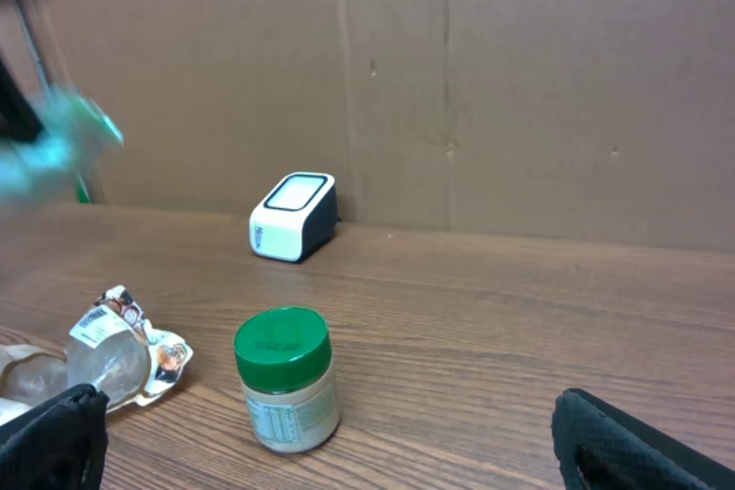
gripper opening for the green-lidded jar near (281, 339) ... 6.2 centimetres.
